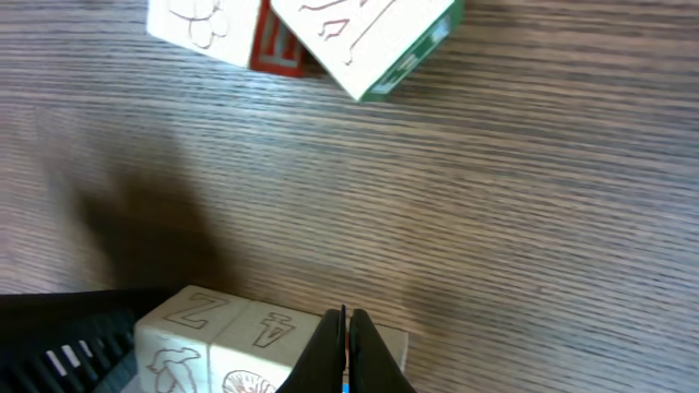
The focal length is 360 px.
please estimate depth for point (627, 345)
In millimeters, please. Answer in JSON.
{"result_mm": 105}
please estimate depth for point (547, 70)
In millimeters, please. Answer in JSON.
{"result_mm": 93}
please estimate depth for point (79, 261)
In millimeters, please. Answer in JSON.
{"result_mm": 165}
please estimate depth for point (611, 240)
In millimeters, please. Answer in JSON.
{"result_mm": 99}
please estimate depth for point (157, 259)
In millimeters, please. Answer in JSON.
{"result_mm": 150}
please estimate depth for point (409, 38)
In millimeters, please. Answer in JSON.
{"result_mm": 72}
